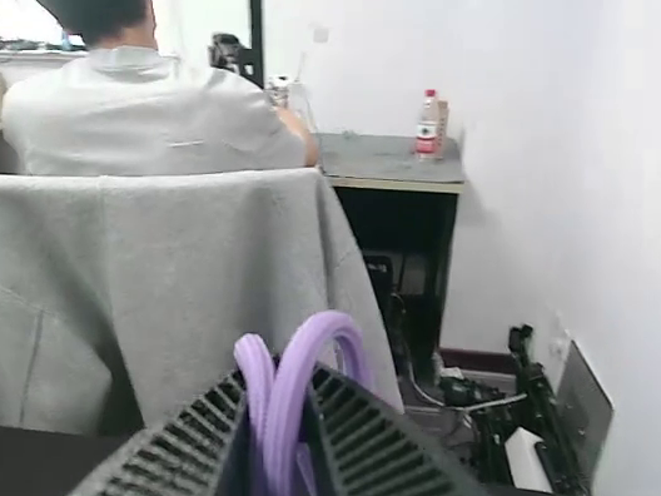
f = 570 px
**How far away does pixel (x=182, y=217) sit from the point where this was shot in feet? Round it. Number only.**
2

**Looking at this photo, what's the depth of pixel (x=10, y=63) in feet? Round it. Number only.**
8

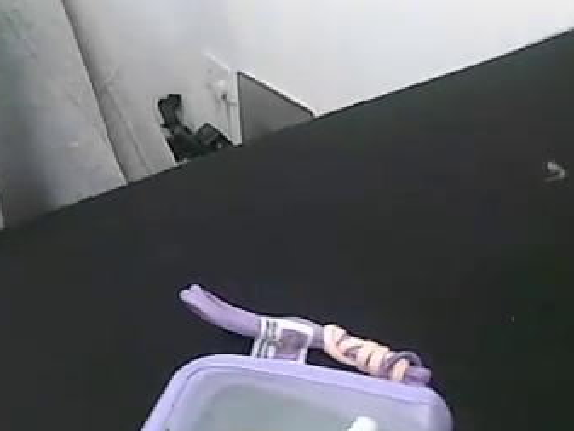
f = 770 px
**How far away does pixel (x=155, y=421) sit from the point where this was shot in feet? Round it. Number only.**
1

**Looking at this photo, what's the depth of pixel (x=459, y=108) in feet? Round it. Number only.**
2

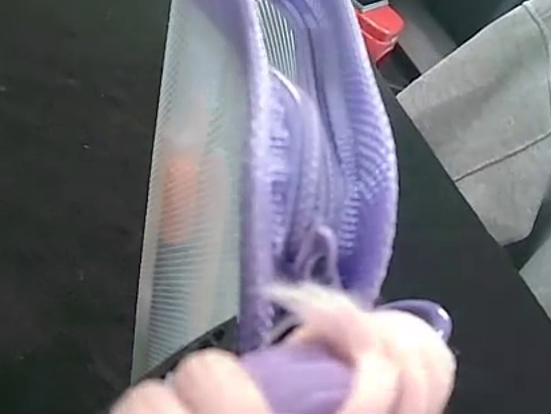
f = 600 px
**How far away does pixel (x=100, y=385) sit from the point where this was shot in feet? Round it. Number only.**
1

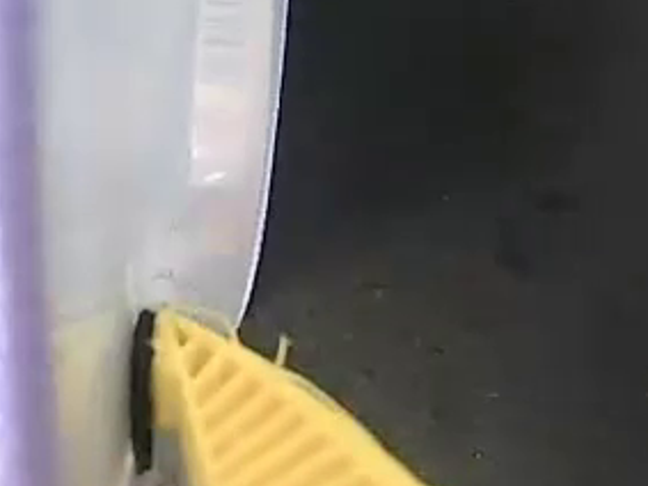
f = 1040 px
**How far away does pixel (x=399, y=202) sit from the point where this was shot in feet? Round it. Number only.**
1

